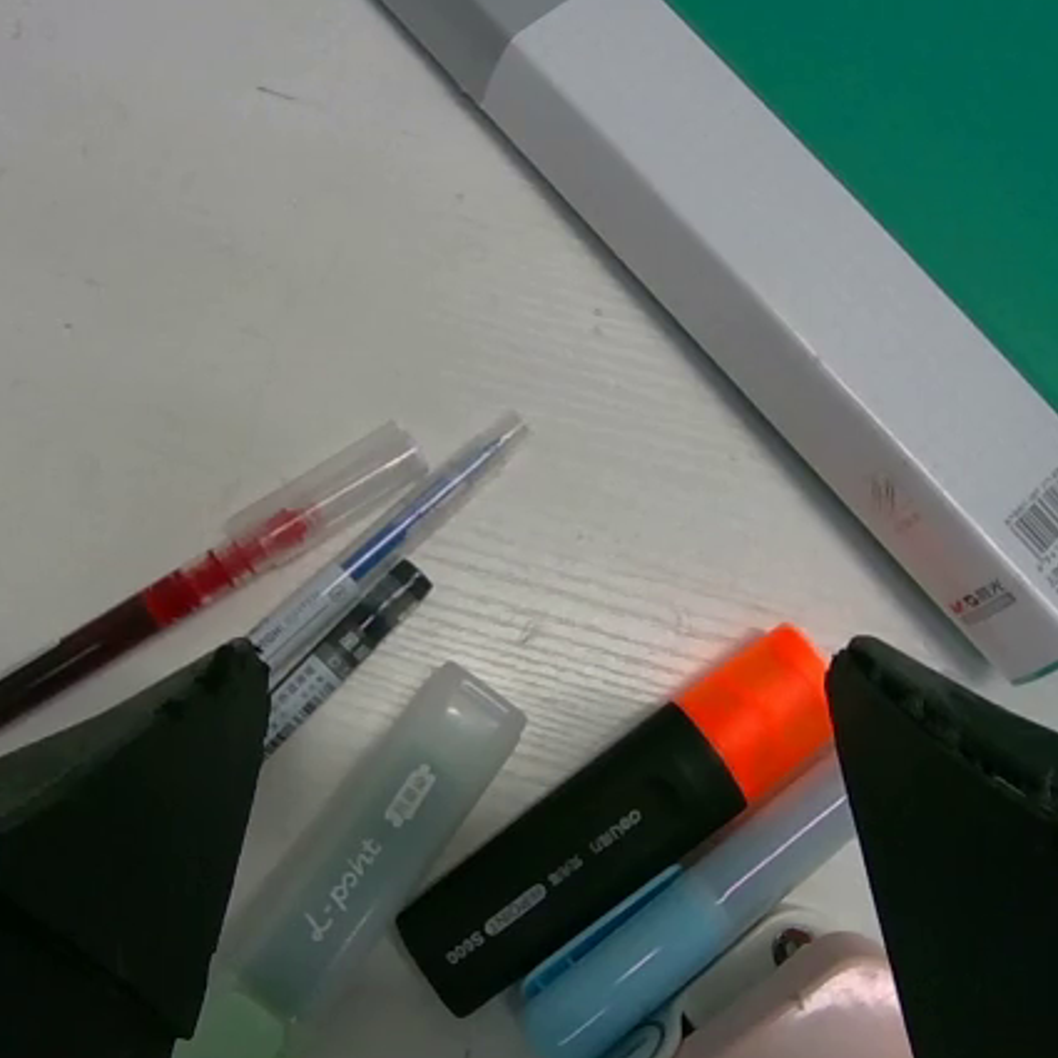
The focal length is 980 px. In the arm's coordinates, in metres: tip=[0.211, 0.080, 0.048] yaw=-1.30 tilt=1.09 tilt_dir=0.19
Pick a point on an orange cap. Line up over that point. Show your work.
Orange cap: at (760, 710)
Where the gripper would land: (506, 685)
Gap right in the picture ~ 0.053 m
Gap up in the picture ~ -0.006 m
Picture right, in the arm's axes = (cos(yaw), sin(yaw)) = (cos(-1.30), sin(-1.30)) = (0.267, -0.964)
Picture up, in the arm's axes = (-sin(yaw), cos(yaw)) = (0.964, 0.267)
Move = gap right * picture right + gap up * picture up = 0.053 * (0.267, -0.964) + (-0.006) * (0.964, 0.267) = (0.008, -0.053) m
Target = tip + move = (0.211, 0.080) + (0.008, -0.053) = (0.219, 0.027) m
Distance to move = sqrt(0.008**2 + (-0.053)**2) = 0.054 m
Lined up before the move (within 0.02 m)? 0.054 >= 0.02, so no
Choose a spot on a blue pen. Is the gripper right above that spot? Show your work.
Blue pen: at (384, 536)
Where the gripper would land: (506, 685)
Gap right in the picture ~ -0.027 m
Gap up in the picture ~ 0.031 m
Picture right, in the arm's axes = (cos(yaw), sin(yaw)) = (cos(-1.30), sin(-1.30)) = (0.267, -0.964)
Picture up, in the arm's axes = (-sin(yaw), cos(yaw)) = (0.964, 0.267)
Move = gap right * picture right + gap up * picture up = -0.027 * (0.267, -0.964) + 0.031 * (0.964, 0.267) = (0.023, 0.034) m
Target = tip + move = (0.211, 0.080) + (0.023, 0.034) = (0.234, 0.114) m
Distance to move = sqrt(0.023**2 + 0.034**2) = 0.041 m
Lined up (within 0.02 m)? 0.041 >= 0.02, so no
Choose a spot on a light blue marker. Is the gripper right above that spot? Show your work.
Light blue marker: at (708, 922)
Where the gripper would land: (506, 685)
Gap right in the picture ~ 0.038 m
Gap up in the picture ~ -0.047 m
Picture right, in the arm's axes = (cos(yaw), sin(yaw)) = (cos(-1.30), sin(-1.30)) = (0.267, -0.964)
Picture up, in the arm's axes = (-sin(yaw), cos(yaw)) = (0.964, 0.267)
Move = gap right * picture right + gap up * picture up = 0.038 * (0.267, -0.964) + (-0.047) * (0.964, 0.267) = (-0.035, -0.049) m
Target = tip + move = (0.211, 0.080) + (-0.035, -0.049) = (0.176, 0.031) m
Distance to move = sqrt((-0.035)**2 + (-0.049)**2) = 0.060 m
Lined up (within 0.02 m)? 0.060 >= 0.02, so no
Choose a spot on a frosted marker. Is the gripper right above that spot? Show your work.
Frosted marker: at (372, 835)
Where the gripper would land: (506, 685)
Gap right in the picture ~ -0.027 m
Gap up in the picture ~ -0.030 m
Picture right, in the arm's axes = (cos(yaw), sin(yaw)) = (cos(-1.30), sin(-1.30)) = (0.267, -0.964)
Picture up, in the arm's axes = (-sin(yaw), cos(yaw)) = (0.964, 0.267)
Move = gap right * picture right + gap up * picture up = -0.027 * (0.267, -0.964) + (-0.030) * (0.964, 0.267) = (-0.036, 0.018) m
Target = tip + move = (0.211, 0.080) + (-0.036, 0.018) = (0.175, 0.098) m
Distance to move = sqrt((-0.036)**2 + 0.018**2) = 0.040 m
Lined up (within 0.02 m)? 0.040 >= 0.02, so no
